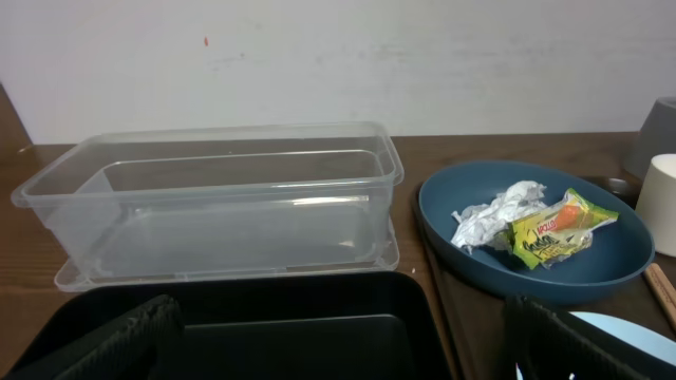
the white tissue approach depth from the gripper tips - 22.3 centimetres.
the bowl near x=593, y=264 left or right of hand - Right.
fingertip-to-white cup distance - 37.9 centimetres.
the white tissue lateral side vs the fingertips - Right.
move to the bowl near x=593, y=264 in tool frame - Right by 23.4 centimetres; down by 12.8 centimetres; forward by 18.3 centimetres.
